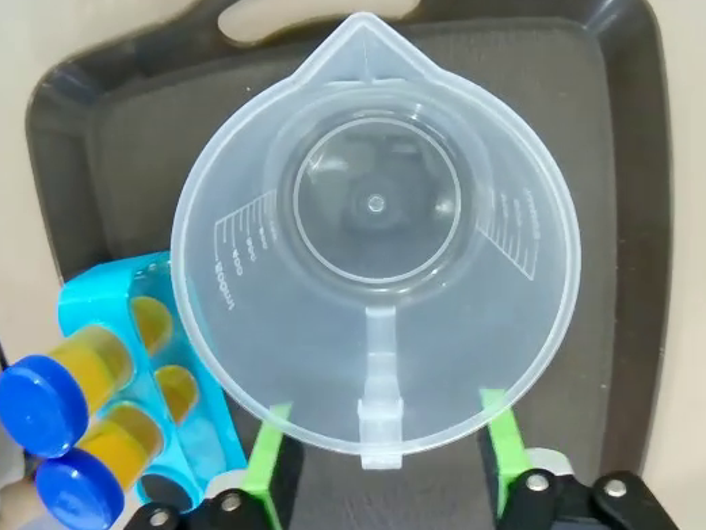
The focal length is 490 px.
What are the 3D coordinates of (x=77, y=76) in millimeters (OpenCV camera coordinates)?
(-125, -88, 190)

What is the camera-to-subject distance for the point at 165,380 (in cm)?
20.4

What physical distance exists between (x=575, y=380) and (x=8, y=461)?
0.465m

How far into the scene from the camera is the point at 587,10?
179 mm

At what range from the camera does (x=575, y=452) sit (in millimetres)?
254

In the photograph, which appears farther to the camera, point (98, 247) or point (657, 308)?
point (98, 247)

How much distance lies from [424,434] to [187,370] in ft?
0.481

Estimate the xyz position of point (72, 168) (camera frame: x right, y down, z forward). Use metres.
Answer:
(-0.135, -0.048, 0.209)

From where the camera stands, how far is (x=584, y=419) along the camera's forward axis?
0.247m

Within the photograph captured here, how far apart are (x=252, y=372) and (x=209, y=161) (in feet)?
0.176

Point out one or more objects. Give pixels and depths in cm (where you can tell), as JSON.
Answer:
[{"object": "cyan tube rack", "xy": [111, 309], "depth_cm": 17.9}, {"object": "dark tray", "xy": [611, 160], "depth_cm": 20.7}, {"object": "clear measuring beaker", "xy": [374, 228]}]

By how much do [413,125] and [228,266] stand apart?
0.108 meters

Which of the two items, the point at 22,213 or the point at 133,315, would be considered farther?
the point at 22,213

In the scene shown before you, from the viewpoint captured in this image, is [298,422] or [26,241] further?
[26,241]

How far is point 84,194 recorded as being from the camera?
0.707 ft

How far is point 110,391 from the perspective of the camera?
0.541 ft

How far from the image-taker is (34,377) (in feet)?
0.417

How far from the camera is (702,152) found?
206mm
